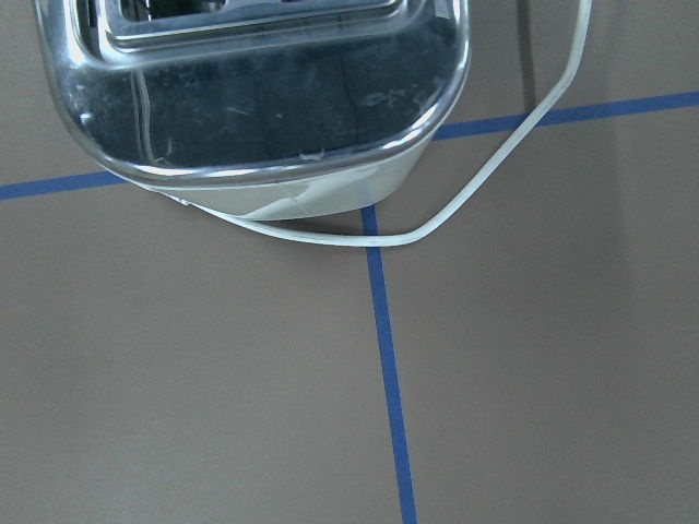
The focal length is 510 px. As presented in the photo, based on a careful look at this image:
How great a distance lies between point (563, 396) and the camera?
35.7 cm

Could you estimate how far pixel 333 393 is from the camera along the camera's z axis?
35.8 centimetres

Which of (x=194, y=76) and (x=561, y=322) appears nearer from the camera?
(x=194, y=76)

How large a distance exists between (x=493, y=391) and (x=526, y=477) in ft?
0.216

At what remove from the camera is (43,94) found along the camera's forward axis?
14.19 inches

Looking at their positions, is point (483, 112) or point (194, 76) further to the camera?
point (483, 112)

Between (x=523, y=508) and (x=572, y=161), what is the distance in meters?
0.247

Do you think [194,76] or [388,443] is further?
[388,443]

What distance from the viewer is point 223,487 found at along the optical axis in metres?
0.359

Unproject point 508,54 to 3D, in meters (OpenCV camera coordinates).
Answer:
(0.111, -0.148, 0.355)

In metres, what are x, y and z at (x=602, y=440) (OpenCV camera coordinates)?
(0.178, 0.124, 0.357)

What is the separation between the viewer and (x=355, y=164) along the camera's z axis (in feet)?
0.590

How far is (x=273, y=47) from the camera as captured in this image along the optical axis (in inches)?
6.78

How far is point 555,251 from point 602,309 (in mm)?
52

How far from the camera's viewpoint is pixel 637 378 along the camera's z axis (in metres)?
0.356

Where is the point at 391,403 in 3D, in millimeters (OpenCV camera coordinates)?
(30, 98, 358)

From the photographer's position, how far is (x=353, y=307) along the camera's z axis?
357 millimetres

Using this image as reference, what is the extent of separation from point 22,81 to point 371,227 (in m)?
0.271

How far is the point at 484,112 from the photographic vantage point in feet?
1.167

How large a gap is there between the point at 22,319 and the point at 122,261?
8.3 cm

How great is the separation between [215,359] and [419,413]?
14.9cm
